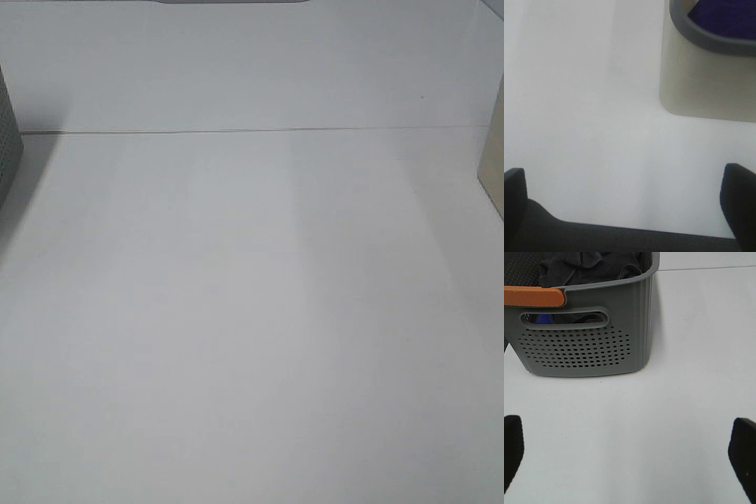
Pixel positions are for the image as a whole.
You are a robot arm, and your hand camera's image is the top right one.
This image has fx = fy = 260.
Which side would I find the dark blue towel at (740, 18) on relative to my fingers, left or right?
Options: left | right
right
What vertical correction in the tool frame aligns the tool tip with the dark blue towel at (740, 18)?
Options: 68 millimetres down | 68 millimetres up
68 millimetres up
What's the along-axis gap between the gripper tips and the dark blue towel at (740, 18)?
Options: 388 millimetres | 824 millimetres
388 millimetres
